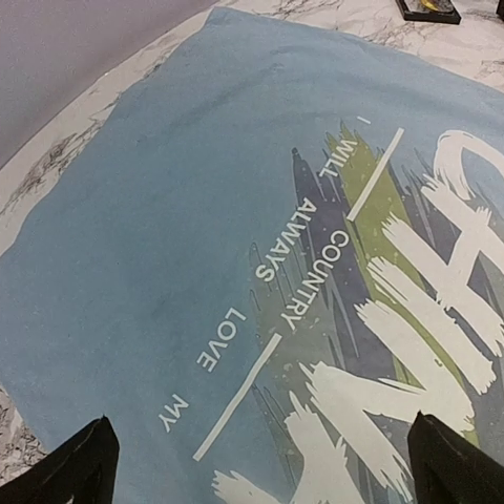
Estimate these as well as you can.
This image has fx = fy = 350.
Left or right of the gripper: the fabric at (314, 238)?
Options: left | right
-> right
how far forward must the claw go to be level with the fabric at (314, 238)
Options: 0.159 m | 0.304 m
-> 0.159 m
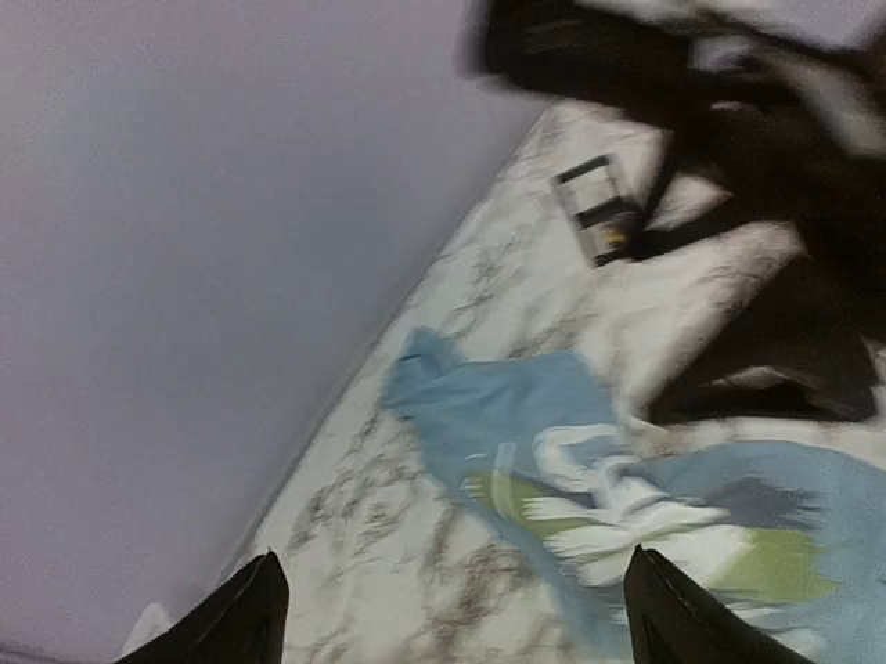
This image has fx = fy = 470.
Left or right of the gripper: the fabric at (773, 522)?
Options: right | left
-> right
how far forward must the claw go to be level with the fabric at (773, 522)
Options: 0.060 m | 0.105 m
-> 0.105 m
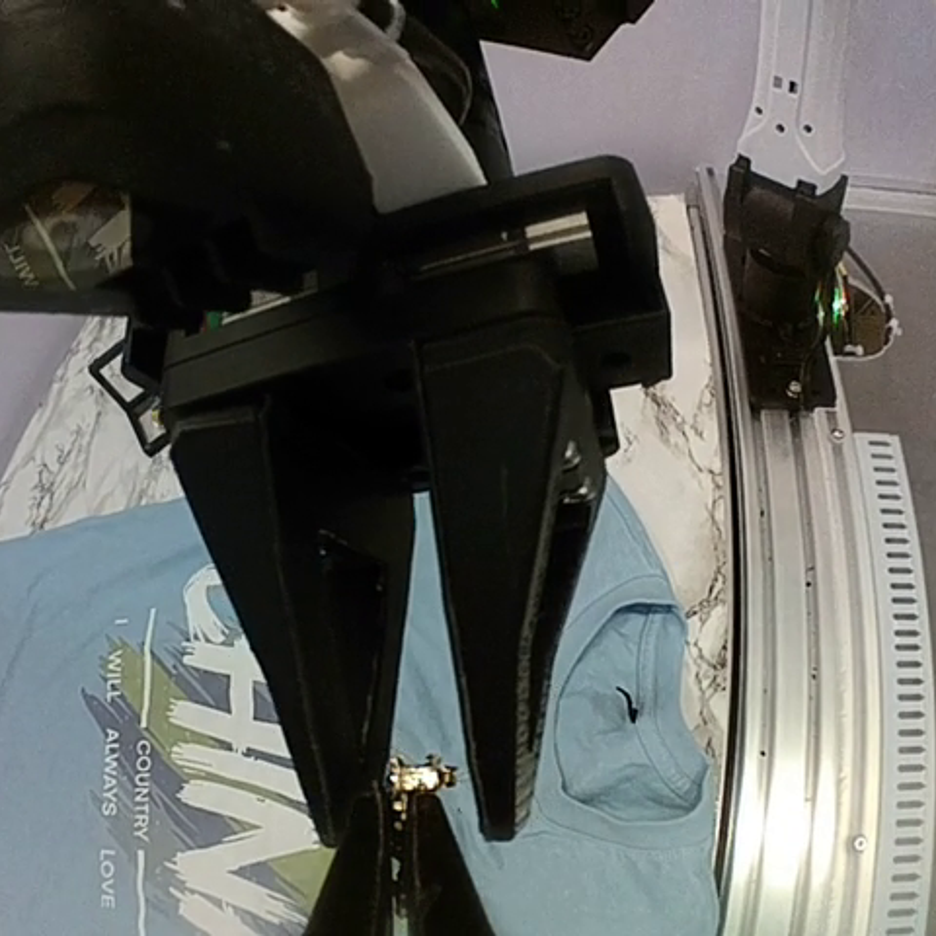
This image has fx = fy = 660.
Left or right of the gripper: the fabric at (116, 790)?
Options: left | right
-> left
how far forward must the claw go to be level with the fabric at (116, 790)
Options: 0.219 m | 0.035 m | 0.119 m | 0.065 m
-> 0.219 m
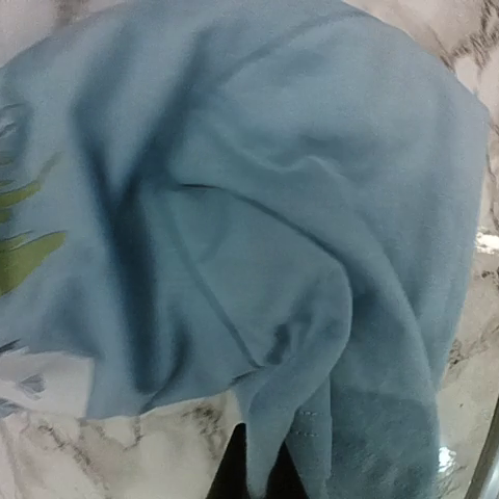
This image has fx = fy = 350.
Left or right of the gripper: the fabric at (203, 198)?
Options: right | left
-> left
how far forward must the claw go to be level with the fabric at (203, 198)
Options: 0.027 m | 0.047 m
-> 0.047 m
